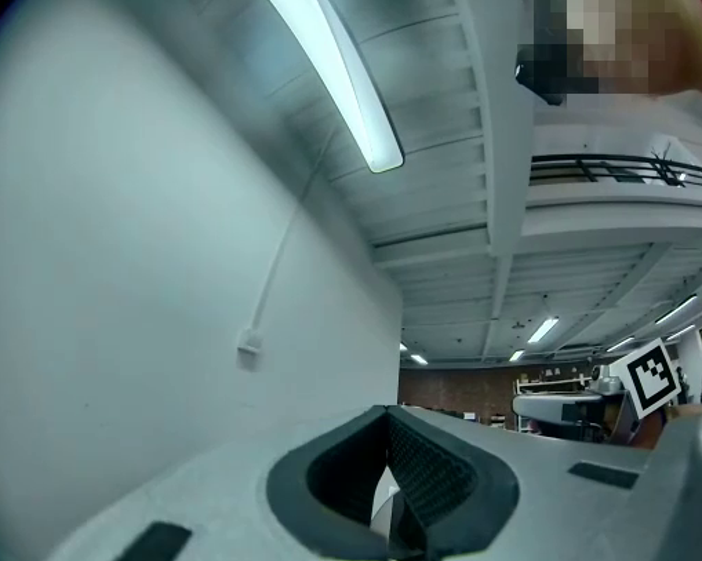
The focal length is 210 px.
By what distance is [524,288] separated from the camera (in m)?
2.233

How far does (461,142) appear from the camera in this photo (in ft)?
3.635

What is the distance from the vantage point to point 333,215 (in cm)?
160.0

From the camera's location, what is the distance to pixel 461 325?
3464mm

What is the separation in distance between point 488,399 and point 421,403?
5.565ft

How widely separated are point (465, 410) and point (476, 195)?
486.2cm

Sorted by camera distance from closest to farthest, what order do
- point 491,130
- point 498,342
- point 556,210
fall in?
point 491,130, point 556,210, point 498,342

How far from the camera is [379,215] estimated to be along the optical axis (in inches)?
71.54

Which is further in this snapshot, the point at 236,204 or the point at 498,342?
the point at 498,342

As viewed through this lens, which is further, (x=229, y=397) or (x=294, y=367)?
(x=294, y=367)

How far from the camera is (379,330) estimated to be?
209.1 cm

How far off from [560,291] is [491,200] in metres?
2.284

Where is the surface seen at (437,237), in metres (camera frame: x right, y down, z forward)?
(0.816, -0.424, 1.860)

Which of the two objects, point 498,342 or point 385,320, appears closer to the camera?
point 385,320

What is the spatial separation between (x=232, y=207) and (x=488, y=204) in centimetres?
166.8

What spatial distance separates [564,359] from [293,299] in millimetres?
6290

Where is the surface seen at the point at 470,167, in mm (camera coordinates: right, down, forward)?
(808, -824, 1232)

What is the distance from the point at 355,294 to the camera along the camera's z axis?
68.92 inches

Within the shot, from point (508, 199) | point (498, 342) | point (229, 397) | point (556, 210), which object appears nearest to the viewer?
point (229, 397)

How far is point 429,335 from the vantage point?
4063 mm

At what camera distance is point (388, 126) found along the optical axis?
83.5cm

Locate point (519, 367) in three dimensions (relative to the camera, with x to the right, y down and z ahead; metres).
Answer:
(4.094, 2.087, 3.788)

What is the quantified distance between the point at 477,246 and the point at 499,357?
13.102ft
